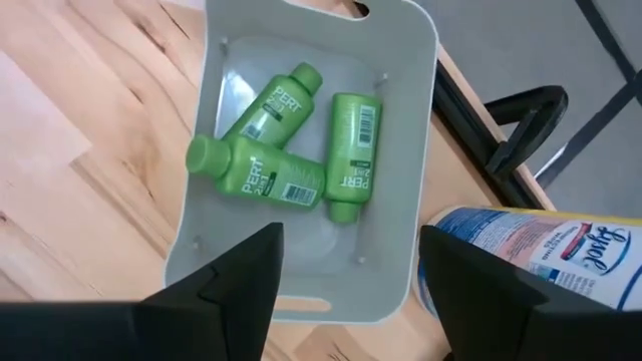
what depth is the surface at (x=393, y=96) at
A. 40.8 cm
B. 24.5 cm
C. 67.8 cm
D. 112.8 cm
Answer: B.
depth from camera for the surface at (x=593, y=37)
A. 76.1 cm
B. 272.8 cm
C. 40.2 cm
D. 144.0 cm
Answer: D.
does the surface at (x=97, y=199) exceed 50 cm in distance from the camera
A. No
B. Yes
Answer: A.
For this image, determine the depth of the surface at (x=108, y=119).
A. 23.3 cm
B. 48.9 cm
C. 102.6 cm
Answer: A.
